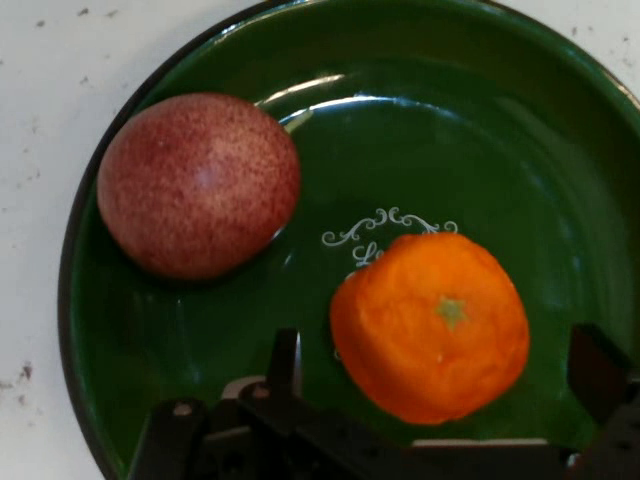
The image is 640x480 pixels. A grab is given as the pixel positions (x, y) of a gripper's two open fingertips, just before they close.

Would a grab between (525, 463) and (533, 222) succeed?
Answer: No

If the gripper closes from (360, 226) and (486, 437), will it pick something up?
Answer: Yes

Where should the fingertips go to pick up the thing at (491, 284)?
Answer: [[378, 219], [467, 445]]

